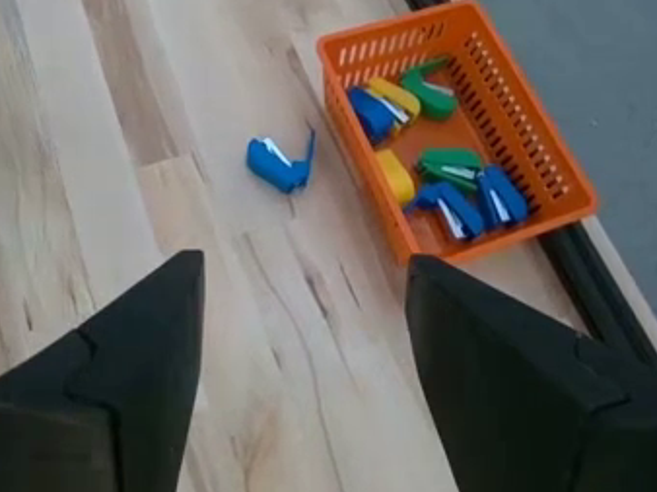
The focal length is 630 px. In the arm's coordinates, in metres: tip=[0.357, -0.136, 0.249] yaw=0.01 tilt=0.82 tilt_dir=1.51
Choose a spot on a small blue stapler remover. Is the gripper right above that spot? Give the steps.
Small blue stapler remover: at (282, 166)
Spot straight below the gripper: (230, 414)
Offset right in the picture: about 0.028 m
Offset up in the picture: about 0.142 m
Picture right, in the arm's axes = (cos(yaw), sin(yaw)) = (cos(0.01), sin(0.01)) = (1.000, 0.010)
Picture up, in the arm's axes = (-sin(yaw), cos(yaw)) = (-0.010, 1.000)
Move = offset right * picture right + offset up * picture up = 0.028 * (1.000, 0.010) + 0.142 * (-0.010, 1.000) = (0.027, 0.142) m
Goal = tip + move = (0.357, -0.136) + (0.027, 0.142) = (0.384, 0.006) m
Distance to move = sqrt(0.027^2 + 0.142^2) = 0.145 m
Lined up (within 0.02 m)? 0.145 >= 0.02, so no
